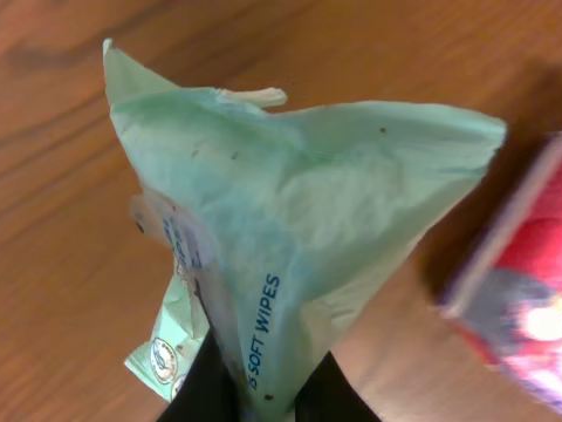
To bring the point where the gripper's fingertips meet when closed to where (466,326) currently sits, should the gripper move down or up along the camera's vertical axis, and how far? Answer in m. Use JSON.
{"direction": "down", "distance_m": 0.020}

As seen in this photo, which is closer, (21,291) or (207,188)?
(207,188)

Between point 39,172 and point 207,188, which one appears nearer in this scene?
point 207,188

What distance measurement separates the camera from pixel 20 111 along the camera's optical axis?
0.701 feet

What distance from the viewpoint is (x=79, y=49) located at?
214 mm

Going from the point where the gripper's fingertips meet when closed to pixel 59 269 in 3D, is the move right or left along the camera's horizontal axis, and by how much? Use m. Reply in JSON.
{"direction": "left", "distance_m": 0.126}

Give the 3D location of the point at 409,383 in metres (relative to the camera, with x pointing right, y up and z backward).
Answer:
(0.075, -0.101, -0.228)

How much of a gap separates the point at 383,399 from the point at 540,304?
0.104 m

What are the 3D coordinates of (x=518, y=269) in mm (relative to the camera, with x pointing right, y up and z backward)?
(105, -26, -176)

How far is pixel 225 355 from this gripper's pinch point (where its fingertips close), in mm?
24

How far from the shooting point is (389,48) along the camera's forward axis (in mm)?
222

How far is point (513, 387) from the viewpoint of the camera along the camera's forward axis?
0.230 metres

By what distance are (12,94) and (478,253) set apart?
276 mm

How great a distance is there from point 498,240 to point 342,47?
13.2cm

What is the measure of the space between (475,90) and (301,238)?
20.1 centimetres

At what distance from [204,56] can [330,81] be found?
0.245ft

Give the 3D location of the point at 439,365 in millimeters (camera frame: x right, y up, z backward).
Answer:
(92, -90, -228)

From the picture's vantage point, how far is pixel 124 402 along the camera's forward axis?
222 mm

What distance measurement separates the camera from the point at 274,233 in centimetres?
7.1

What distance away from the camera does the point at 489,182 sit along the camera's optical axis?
225mm

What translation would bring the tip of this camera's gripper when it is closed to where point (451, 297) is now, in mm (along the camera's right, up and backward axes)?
(93, -9, -105)

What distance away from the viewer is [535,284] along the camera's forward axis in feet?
0.561

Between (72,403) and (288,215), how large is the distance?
229 millimetres

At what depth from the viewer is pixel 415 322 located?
8.91 inches
